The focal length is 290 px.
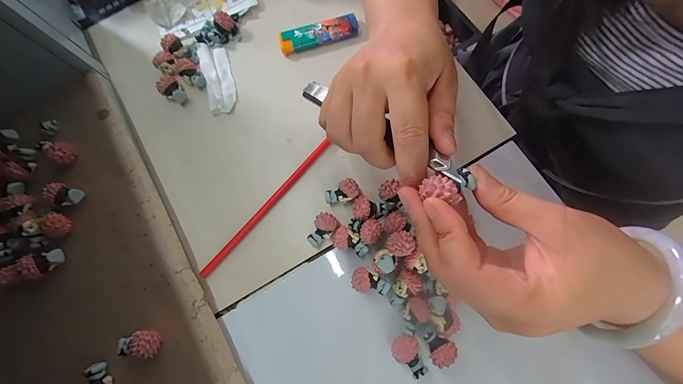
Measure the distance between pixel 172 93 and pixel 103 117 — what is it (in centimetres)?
6.5

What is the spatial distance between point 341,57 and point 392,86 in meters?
0.17

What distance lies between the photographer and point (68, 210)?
252 mm

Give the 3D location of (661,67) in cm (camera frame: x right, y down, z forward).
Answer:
(21.2, -8.3, 19.4)

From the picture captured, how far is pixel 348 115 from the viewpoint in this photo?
0.561 ft

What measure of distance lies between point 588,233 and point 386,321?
149 mm

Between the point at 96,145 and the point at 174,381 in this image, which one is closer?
the point at 174,381

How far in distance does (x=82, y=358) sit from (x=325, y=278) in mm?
192

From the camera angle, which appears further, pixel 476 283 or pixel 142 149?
pixel 142 149

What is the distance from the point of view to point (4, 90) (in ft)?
0.83

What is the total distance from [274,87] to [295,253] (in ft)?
0.54

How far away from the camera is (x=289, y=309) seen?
242 millimetres

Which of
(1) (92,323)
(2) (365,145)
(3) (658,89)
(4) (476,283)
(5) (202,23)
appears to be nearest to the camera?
(4) (476,283)

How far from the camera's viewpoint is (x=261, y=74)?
0.29 metres

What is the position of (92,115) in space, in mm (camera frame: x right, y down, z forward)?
(-235, -73, 276)

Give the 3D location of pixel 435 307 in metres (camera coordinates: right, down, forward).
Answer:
(0.067, 0.083, 0.212)

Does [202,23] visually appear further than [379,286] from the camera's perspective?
Yes

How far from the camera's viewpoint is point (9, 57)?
24.1 cm

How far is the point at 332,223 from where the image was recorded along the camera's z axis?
0.23 metres

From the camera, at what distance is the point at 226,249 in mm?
250

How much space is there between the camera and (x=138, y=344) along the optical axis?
20.7 cm

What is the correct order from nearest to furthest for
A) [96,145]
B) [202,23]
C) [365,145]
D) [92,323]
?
[365,145]
[92,323]
[96,145]
[202,23]

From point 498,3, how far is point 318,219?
141.7 centimetres
